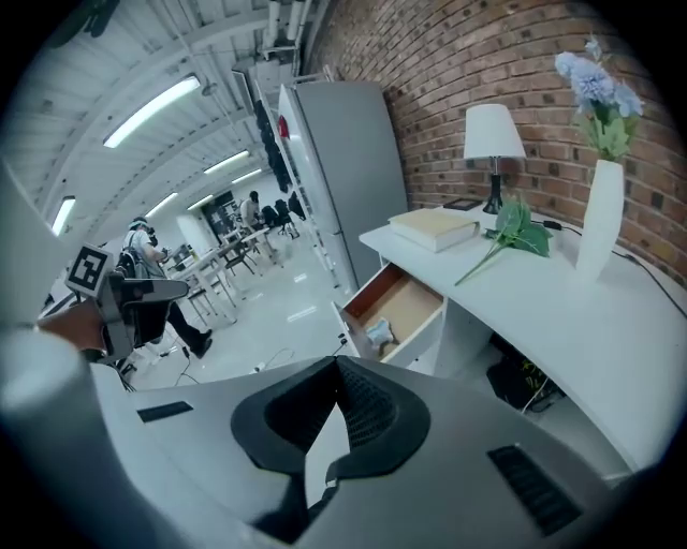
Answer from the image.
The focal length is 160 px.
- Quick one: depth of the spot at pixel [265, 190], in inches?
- Depth: 154.8 inches.
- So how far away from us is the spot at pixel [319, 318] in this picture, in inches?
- Somewhere near 53.4 inches.
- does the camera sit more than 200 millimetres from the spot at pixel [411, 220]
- yes
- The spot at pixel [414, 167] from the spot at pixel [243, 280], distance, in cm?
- I get 293.2 centimetres.
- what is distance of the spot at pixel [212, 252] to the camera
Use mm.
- It's about 1610 millimetres away.
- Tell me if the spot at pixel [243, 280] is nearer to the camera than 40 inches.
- no
